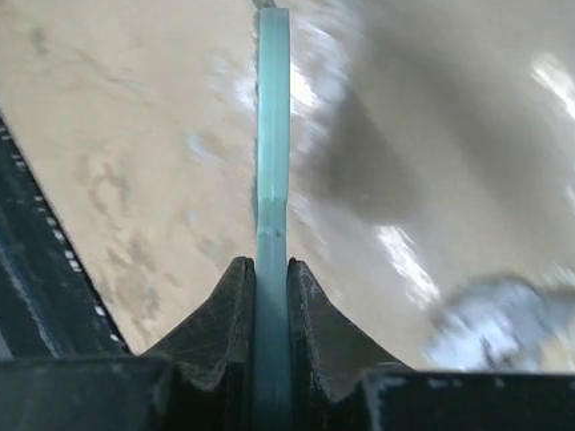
> Is the surface at x=41, y=79 or is the surface at x=314, y=111 the farther one from the camera?
The surface at x=41, y=79
> The surface at x=41, y=79 from the surface at x=317, y=108, distance?
227 millimetres
> Estimate how far from the lens the surface at x=75, y=198 is.
400 millimetres
> From this vantage point, how far off is the surface at x=322, y=99?
309 millimetres
> Would you say the surface at x=85, y=56 or the surface at x=317, y=108 is farther from the camera?
The surface at x=85, y=56
> Depth reading at the surface at x=101, y=119?
379 millimetres
